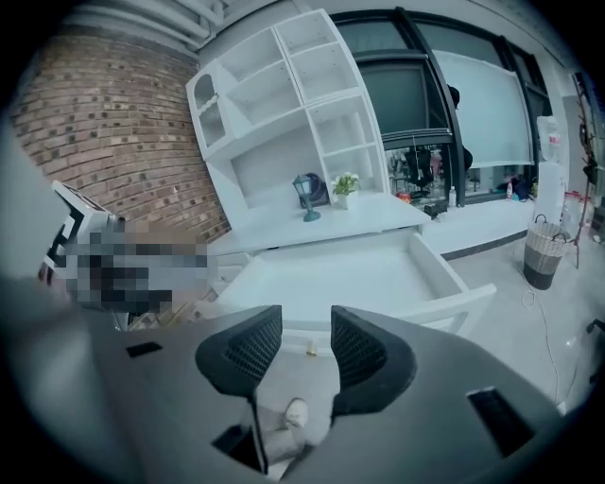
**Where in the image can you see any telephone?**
I can't find the telephone in this picture.

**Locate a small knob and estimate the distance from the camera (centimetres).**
(x=309, y=350), 21.0cm

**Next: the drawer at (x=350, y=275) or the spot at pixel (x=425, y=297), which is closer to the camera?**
the spot at pixel (x=425, y=297)

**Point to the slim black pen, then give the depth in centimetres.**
I don't see the slim black pen anywhere in the frame.

